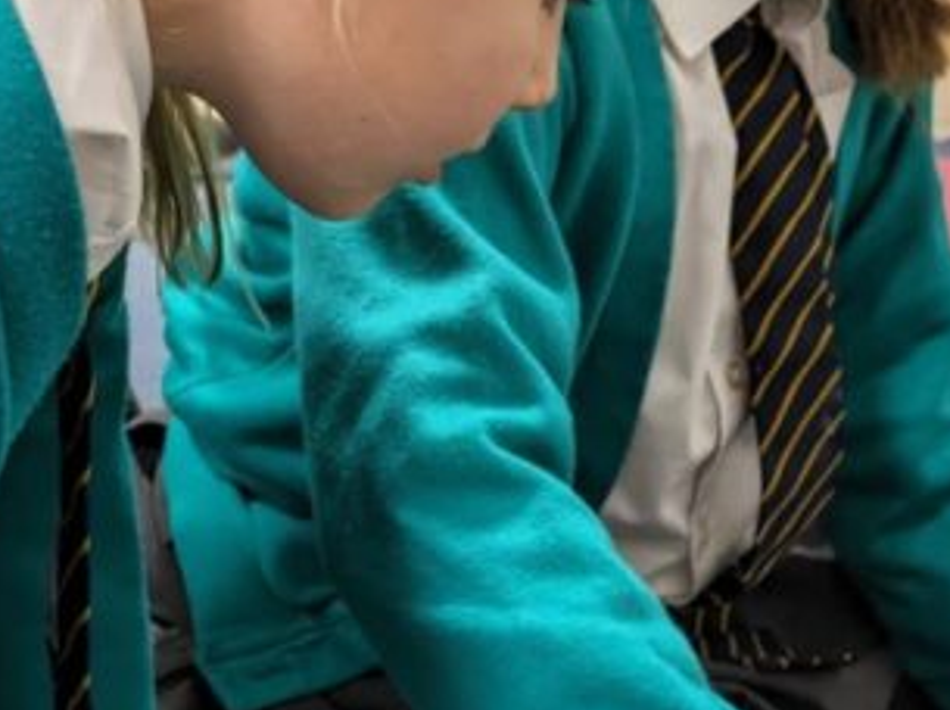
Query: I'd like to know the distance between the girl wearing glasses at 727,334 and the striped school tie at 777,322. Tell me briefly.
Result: That's roughly 0.02 m.
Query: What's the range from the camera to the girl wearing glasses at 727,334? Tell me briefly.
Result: Maybe 1.42 m.
